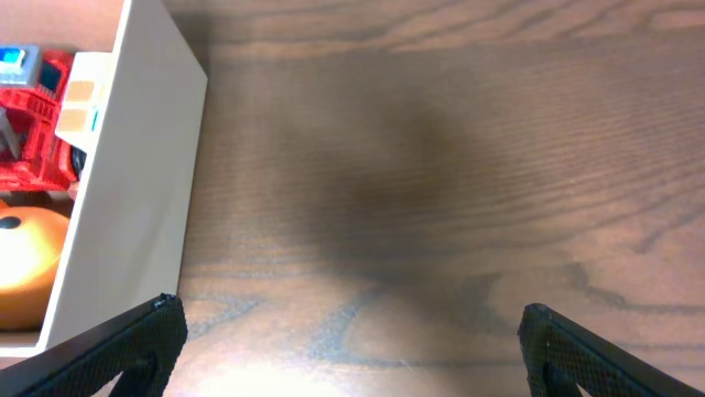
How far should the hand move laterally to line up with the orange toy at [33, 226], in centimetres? 16.2 centimetres left.
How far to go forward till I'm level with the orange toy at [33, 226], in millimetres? 85 millimetres.
